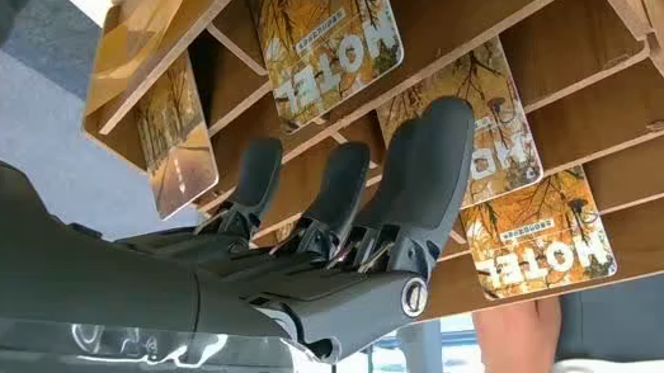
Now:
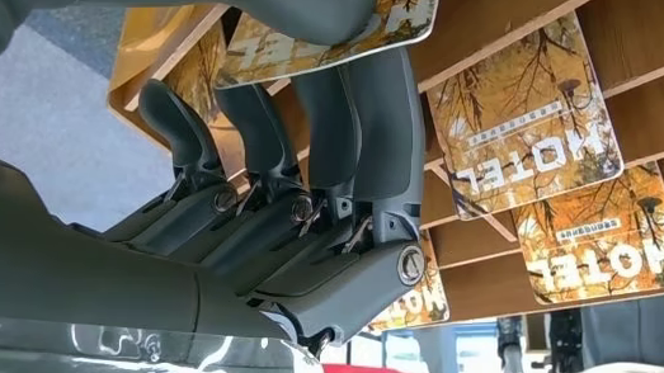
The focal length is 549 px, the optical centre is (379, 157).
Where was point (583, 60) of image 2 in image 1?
[506, 80]
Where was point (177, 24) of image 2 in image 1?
[146, 54]
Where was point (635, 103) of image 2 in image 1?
[558, 115]
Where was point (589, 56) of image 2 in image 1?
[512, 76]
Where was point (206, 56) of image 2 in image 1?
[174, 82]
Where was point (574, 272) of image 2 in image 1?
[516, 269]
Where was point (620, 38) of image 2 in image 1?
[537, 59]
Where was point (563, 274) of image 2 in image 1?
[507, 271]
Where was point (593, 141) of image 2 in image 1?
[517, 151]
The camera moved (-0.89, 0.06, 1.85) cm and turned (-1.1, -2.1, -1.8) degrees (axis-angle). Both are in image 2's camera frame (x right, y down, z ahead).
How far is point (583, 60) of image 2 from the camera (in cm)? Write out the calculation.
Same point in image 1: (506, 80)
Lens distortion: small
Without the rotation = (506, 80) rotated by (1.1, 2.1, 1.8) degrees = (530, 73)
Parallax in x = 530 - 583 = -53 px
Pixels from centre = 530 - 379 = 151 px
Depth = (focal length * move right - pixels from centre * move ahead) / parallax = (549 * (-0.89) - 151 * 1.85) / (-53) = (-488.61 - 279.35) / (-53) = -767.96 / (-53) = 14.5 cm
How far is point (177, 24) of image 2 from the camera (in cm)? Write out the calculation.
Same point in image 1: (146, 54)
Lens distortion: small
Without the rotation = (146, 54) rotated by (1.1, 2.1, 1.8) degrees = (172, 38)
Parallax in y = 38 - 24 = 14 px
Pixels from centre = 38 - 157 = -119 px
Depth = (focal length * move down - pixels from centre * move ahead) / parallax = (549 * 0.06 - (-119) * 1.85) / 14 = (32.94 - (-220.15)) / 14 = 253.09 / 14 = 18.1 cm
